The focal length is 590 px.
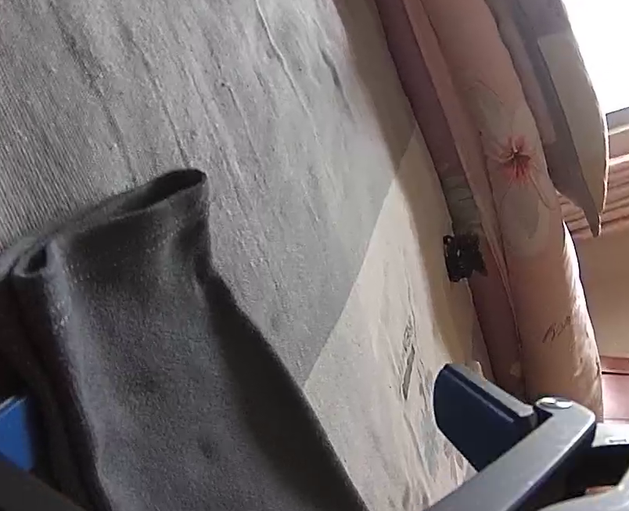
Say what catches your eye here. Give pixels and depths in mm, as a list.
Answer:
- garment [137,329]: 168 mm

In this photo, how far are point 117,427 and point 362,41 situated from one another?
2.041 feet

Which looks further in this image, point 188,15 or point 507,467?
point 188,15

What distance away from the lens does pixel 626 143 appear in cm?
243.9

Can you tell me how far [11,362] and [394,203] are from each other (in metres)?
0.494

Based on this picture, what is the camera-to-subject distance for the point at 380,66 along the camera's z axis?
0.764m

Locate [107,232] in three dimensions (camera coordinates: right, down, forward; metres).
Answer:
(-0.057, -0.006, 0.155)

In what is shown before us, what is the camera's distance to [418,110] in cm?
94.4

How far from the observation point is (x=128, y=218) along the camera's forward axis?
162 mm

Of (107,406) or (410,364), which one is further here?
(410,364)

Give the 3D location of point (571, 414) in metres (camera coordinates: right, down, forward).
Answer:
(0.047, 0.029, 0.096)

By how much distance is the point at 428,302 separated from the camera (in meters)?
0.636

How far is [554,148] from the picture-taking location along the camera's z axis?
100.0 centimetres

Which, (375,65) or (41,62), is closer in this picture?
(41,62)

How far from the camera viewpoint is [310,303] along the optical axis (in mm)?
306

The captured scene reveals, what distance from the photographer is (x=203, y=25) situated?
0.894ft

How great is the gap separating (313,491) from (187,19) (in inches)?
8.79
